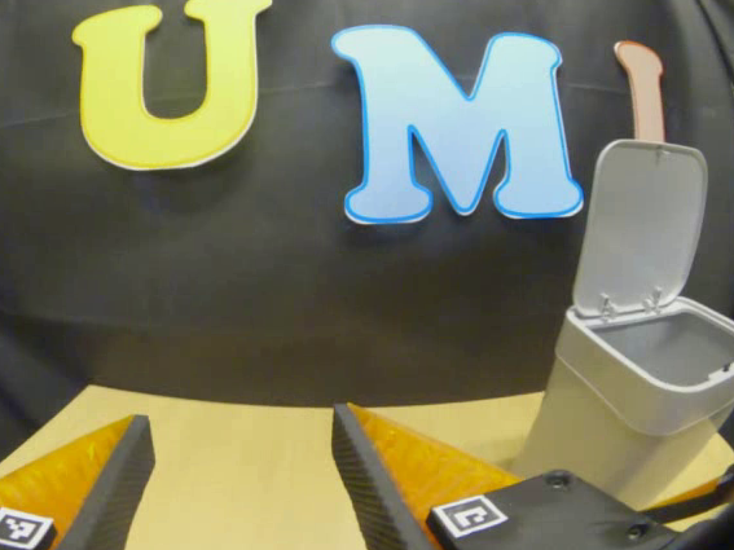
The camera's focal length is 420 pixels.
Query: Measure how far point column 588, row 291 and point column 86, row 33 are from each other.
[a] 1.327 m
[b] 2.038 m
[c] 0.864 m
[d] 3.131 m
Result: [c]
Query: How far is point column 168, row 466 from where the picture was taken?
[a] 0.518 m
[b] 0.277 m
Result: [a]
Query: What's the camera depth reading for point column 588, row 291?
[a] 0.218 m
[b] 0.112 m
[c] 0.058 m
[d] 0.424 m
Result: [d]
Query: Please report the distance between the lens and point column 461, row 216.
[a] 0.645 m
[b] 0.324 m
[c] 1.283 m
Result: [a]
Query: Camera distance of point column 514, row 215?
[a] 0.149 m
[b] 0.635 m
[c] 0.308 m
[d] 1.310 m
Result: [b]
